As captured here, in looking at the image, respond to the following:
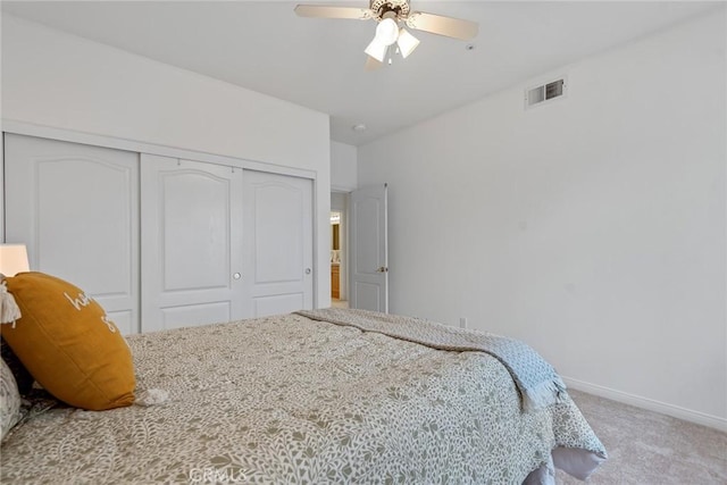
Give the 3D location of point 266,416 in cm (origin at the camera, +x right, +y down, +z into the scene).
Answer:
(-24, 43, 84)

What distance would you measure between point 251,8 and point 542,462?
9.37 ft

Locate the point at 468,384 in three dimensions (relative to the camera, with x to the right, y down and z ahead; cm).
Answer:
(35, 47, 112)

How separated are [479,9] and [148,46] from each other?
7.80 feet

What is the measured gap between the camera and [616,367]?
2.60m

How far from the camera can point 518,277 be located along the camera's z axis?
319 cm

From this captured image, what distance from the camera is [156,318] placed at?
8.95ft

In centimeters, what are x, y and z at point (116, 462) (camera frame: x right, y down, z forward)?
(-49, 44, 67)

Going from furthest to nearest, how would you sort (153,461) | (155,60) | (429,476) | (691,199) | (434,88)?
(434,88) > (155,60) > (691,199) > (429,476) > (153,461)

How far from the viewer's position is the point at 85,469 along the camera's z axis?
0.65 metres

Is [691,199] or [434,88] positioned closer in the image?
[691,199]

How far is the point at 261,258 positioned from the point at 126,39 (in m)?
2.01

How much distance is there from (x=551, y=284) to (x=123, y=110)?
3767mm

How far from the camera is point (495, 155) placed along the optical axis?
3.38 meters

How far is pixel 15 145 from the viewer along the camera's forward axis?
2217 mm

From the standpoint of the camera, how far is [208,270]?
119 inches

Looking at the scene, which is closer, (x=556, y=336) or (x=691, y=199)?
(x=691, y=199)

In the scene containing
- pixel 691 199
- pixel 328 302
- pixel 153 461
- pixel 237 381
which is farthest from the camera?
pixel 328 302

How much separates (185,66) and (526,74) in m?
2.92

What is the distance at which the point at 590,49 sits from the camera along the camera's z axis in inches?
103

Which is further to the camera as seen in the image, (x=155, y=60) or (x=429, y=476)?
(x=155, y=60)

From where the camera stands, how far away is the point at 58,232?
2344 mm

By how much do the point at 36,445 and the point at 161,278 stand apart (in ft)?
7.38
